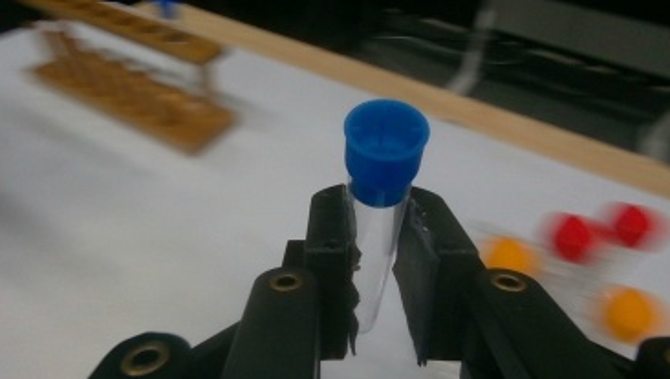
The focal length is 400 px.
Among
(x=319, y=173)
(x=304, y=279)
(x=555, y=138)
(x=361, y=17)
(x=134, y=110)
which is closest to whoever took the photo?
(x=304, y=279)

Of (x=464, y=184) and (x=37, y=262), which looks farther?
(x=464, y=184)

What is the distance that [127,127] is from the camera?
399 millimetres

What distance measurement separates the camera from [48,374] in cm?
22.9

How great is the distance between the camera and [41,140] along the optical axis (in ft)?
1.24

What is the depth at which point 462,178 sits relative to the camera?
1.239 feet

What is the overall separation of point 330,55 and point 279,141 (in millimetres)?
234

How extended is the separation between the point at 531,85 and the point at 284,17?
1113mm

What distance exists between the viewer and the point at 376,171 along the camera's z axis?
0.214ft

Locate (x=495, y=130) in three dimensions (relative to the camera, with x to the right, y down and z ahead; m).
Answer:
(0.189, -0.069, 0.471)

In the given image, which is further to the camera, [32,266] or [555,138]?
[555,138]

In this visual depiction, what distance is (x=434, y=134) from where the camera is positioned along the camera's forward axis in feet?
1.40

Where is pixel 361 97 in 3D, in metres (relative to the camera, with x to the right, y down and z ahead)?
(0.031, -0.106, 0.466)

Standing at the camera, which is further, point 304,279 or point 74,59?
point 74,59

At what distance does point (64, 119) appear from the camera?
15.80 inches

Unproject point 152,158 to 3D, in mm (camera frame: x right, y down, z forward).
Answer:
(-169, -29, 369)

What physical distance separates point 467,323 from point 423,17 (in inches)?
92.82

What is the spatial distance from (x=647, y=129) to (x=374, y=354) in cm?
182.7

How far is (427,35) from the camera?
6.785ft

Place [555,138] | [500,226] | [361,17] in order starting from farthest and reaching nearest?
[361,17] > [555,138] > [500,226]

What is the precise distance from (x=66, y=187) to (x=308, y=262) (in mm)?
343

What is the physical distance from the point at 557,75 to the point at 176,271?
201.5cm

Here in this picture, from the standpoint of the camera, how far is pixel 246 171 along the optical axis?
1.196 feet
